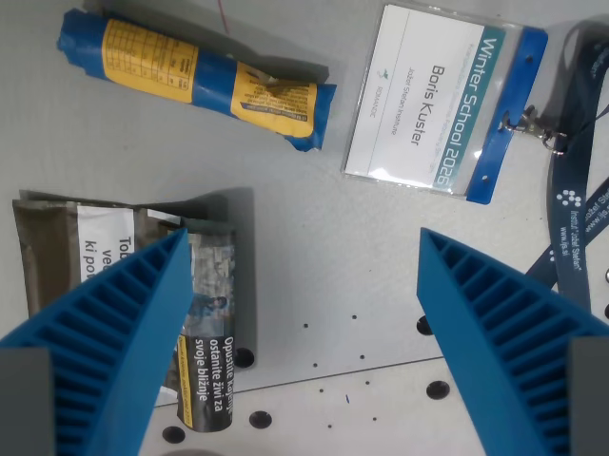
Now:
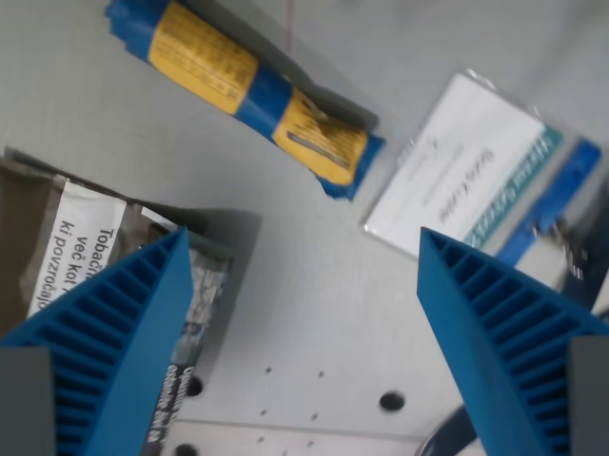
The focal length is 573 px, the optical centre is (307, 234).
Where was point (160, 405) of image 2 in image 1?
[214, 376]
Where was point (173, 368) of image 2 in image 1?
[214, 341]
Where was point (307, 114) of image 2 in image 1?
[254, 82]
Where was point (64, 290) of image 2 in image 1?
hidden
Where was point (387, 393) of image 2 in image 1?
[421, 320]
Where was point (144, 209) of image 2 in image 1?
[149, 211]
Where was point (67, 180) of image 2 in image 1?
[78, 205]
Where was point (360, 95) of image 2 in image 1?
[302, 51]
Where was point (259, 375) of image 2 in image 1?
[299, 332]
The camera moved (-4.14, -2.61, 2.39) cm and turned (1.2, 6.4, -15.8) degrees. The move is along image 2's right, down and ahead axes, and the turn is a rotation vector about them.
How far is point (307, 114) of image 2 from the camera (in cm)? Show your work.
Same point in image 1: (254, 82)
Lens distortion: small
Corrected for the turn = (254, 82) rotated by (-1.2, -6.4, 15.8) degrees = (232, 75)
Disparity in x = 232 − 307 = -75 px
Pixels from centre = 232 − 307 = -75 px
Depth = (focal length × move right − pixels from centre × move ahead) ÷ disparity = (573 × (-4.14) − (-75) × 2.39) ÷ (-75) = (-2372.22 − (-179.25)) ÷ (-75) = -2192.97 ÷ (-75) = 29.2 cm
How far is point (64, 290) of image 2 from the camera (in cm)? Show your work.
Same point in image 1: hidden, so can't triangulate
Depth by eye ≈ 36.1 cm
